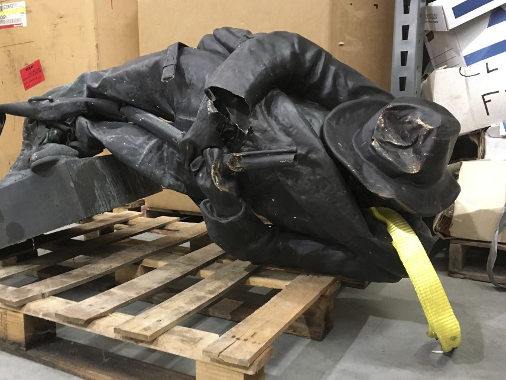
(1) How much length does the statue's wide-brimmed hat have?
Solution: 0.37 meters
